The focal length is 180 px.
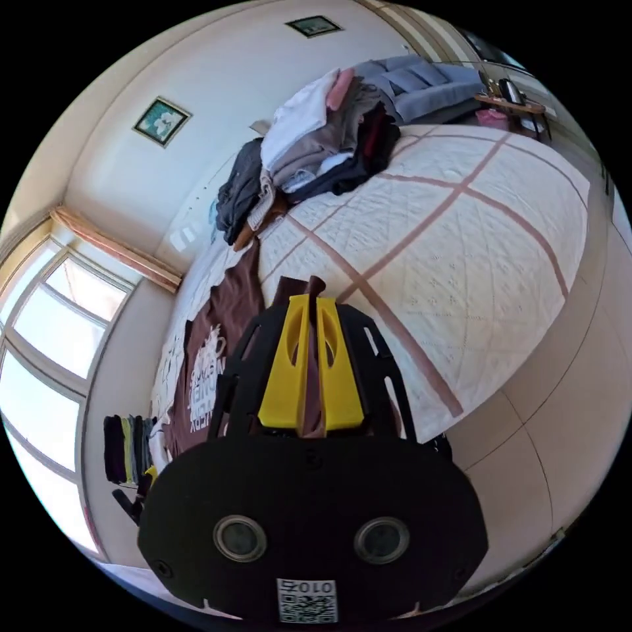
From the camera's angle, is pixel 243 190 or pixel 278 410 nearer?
pixel 278 410

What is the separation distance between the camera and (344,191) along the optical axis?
0.951 ft

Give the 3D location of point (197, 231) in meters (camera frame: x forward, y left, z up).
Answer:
(1.499, 1.219, 0.930)

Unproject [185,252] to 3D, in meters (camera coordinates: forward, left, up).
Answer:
(1.585, 1.409, 0.756)

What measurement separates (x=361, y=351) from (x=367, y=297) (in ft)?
0.34

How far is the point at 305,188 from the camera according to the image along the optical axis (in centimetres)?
35.2

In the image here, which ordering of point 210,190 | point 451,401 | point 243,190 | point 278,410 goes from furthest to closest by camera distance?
point 210,190
point 243,190
point 451,401
point 278,410

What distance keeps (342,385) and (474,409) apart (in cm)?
14.9

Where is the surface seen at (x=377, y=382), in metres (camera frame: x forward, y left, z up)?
(0.071, -0.024, -0.024)

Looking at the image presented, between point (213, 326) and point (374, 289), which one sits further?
point (213, 326)

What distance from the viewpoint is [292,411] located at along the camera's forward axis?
2.44 inches

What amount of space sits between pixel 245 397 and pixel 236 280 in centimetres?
42.1

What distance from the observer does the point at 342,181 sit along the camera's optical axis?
27.5 cm

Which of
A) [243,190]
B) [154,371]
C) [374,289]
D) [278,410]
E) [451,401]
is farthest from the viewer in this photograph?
[154,371]

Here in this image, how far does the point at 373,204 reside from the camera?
0.22 meters

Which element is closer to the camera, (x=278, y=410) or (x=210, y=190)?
(x=278, y=410)

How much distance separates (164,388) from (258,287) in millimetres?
729

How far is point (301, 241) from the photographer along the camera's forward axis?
0.31m

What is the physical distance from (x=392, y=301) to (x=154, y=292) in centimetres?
207.7

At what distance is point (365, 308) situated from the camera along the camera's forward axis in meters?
0.17

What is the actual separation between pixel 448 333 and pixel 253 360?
0.14m

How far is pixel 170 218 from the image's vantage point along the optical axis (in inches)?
51.53

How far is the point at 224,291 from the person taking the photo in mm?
464
